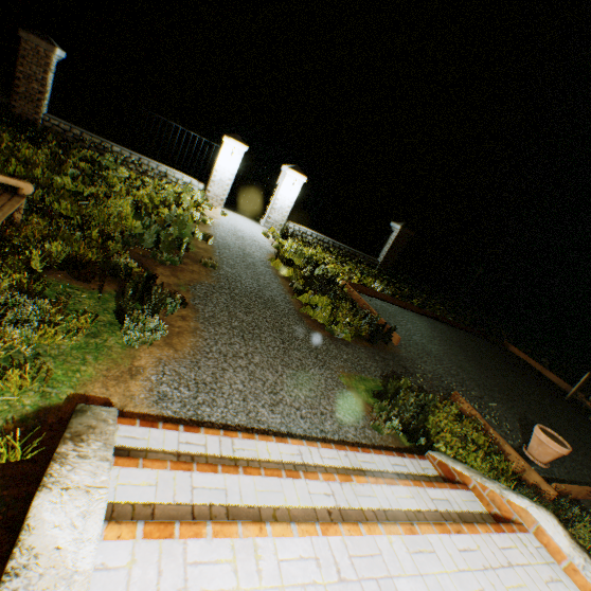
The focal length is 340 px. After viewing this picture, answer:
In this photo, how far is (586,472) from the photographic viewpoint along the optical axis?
5.63 meters

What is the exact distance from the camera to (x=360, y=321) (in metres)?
7.18

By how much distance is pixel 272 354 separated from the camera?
4578mm

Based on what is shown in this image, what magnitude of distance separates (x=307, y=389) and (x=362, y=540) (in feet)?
7.35

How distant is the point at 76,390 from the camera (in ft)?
9.00

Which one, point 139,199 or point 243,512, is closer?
point 243,512

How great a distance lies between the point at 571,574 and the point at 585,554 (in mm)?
218

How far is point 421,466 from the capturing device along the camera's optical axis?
3.55 metres

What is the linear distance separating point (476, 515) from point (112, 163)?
10949 millimetres

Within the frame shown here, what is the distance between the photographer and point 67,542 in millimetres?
1222

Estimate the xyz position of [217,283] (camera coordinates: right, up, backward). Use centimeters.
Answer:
(-137, 21, -599)

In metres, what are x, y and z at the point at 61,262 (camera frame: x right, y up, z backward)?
(-2.83, 0.40, -4.13)

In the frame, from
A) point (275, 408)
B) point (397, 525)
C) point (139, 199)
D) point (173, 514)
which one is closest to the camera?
point (173, 514)

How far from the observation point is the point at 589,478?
18.1 feet

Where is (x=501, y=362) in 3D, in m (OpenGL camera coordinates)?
(6.08, -1.99, -9.92)

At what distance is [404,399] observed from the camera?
16.3ft

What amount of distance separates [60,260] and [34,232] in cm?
46

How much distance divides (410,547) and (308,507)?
2.17 ft

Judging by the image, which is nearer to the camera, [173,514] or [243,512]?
[173,514]

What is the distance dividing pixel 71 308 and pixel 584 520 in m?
6.61

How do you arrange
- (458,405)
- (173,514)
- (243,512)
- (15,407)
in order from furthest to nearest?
(458,405)
(15,407)
(243,512)
(173,514)

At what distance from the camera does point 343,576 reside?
1724mm

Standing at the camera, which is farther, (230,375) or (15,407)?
(230,375)
